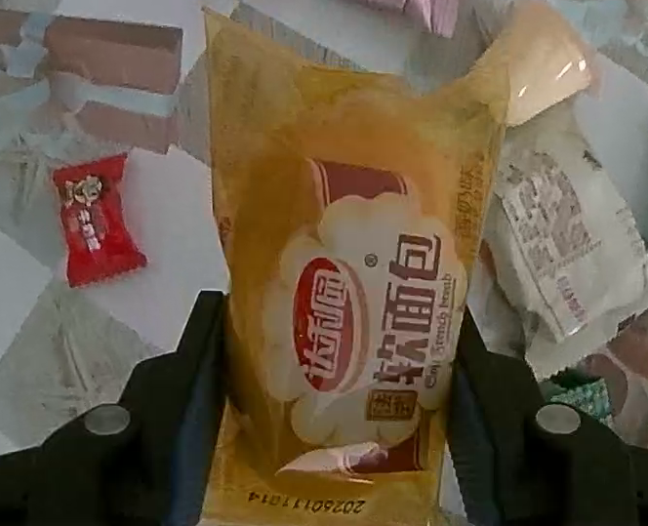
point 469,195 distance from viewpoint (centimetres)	10
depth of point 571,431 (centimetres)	8
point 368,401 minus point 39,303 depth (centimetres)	-10
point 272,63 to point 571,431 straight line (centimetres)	8
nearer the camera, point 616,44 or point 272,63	point 272,63
